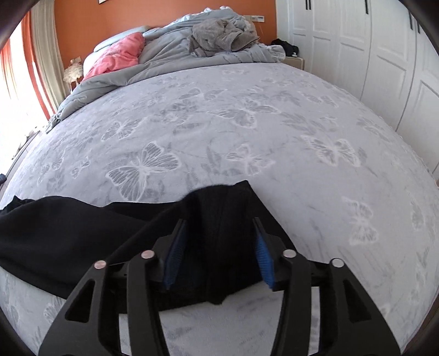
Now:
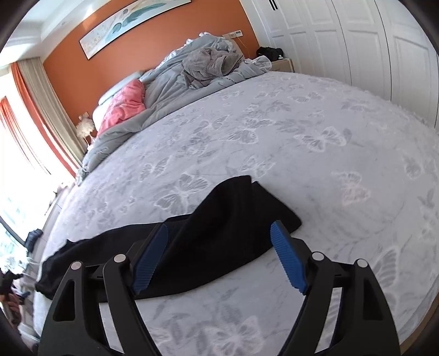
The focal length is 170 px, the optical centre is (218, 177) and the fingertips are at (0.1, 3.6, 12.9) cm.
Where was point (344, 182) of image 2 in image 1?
[354, 214]
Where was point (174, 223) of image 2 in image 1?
[127, 218]
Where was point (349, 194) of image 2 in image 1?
[357, 231]
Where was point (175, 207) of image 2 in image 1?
[128, 186]
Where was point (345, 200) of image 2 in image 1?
[352, 239]
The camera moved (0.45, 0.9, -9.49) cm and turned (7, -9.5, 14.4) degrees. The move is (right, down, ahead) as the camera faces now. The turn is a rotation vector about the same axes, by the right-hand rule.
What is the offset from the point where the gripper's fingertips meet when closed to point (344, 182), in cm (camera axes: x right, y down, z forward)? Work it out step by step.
Same point in image 1: (354, 214)
Lens distortion: too large to triangulate
Estimated depth ≈ 22.2 cm
Right of the camera ≈ 20.7 cm
Down from the camera ≈ 0.8 cm
From the fingertips = (right, down, depth) − fingertips = (20.7, 0.8, 22.2) − (0.1, 3.6, 12.9) = (20.6, -2.8, 9.3) cm
Is that point where the fingertips would close? no
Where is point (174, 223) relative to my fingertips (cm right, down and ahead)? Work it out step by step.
Same point in image 1: (127, 218)
Lens distortion: too large to triangulate
Estimated depth ≈ 27.0 cm
Right of the camera ≈ -7.4 cm
Down from the camera ≈ 7.6 cm
From the fingertips = (right, down, depth) − fingertips = (-7.4, 7.6, 27.0) − (0.1, 3.6, 12.9) = (-7.5, 4.0, 14.1) cm
Is that point where the fingertips would close? no
